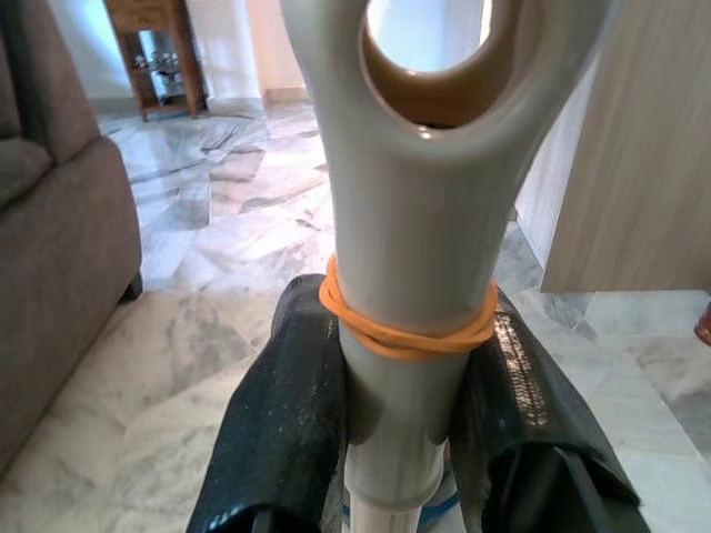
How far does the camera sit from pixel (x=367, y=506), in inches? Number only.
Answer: 3.9
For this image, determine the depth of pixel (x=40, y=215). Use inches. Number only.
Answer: 35.0
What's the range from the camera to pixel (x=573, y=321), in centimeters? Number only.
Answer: 117.1
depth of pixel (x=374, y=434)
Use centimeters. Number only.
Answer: 7.8
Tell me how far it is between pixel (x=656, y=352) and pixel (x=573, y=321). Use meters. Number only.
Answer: 0.189
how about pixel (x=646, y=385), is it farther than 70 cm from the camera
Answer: Yes
